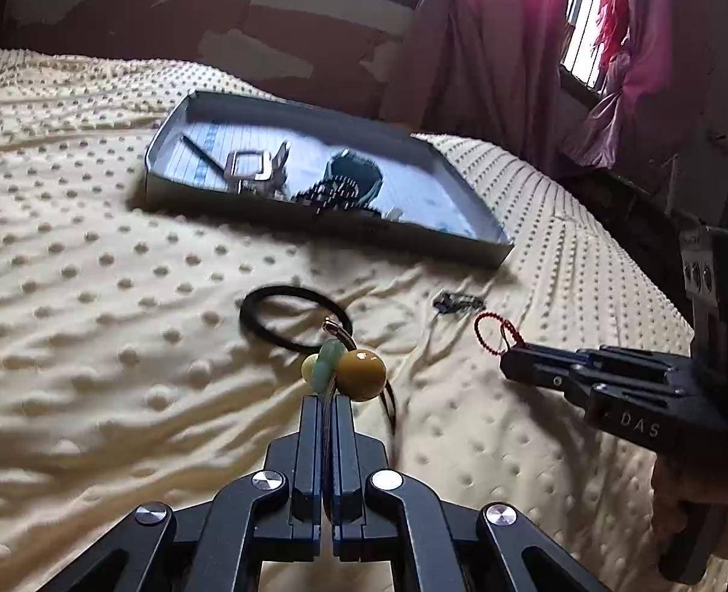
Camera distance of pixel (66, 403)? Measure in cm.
About 9.5 centimetres from the camera.
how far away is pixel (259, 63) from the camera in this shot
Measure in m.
It's about 0.978 metres away.
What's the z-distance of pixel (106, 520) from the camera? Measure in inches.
I'd say 3.2 inches.
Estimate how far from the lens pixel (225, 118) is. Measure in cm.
I'd estimate 40.3 centimetres.
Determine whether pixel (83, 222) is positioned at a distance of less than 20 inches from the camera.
yep
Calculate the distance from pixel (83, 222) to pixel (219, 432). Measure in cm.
Straight line: 14.8 centimetres.
